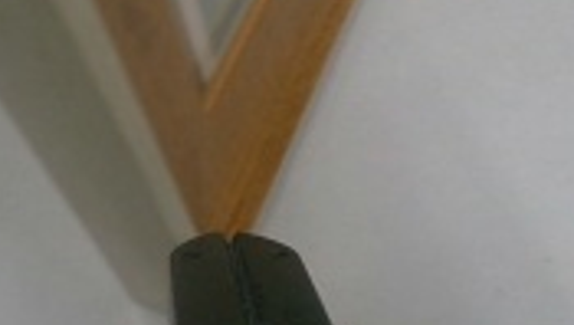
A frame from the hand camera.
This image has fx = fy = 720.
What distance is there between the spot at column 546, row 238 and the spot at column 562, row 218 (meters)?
0.007 meters
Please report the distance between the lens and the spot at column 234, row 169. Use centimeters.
14.8 centimeters
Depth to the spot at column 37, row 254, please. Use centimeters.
13.9 centimeters
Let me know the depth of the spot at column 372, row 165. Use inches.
6.4 inches
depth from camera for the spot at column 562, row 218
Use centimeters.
16.3 centimeters
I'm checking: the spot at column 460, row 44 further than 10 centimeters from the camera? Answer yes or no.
Yes
